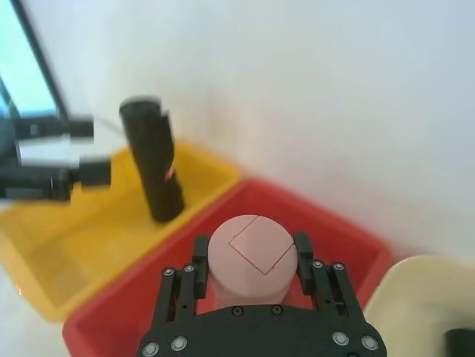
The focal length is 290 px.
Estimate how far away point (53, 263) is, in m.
0.319
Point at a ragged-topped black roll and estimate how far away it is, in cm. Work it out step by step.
Location: (144, 120)
Opposite edges: (135, 163), (174, 151)
Size in the image = sqrt((174 - 135)^2 + (163 - 151)^2) = 41 px
True size: about 4.0 cm
Distance from the camera = focal length * true size / size in the image = 290 * 4.0 / 41 = 28.3 cm
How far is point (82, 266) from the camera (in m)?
0.315
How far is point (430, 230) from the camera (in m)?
0.275
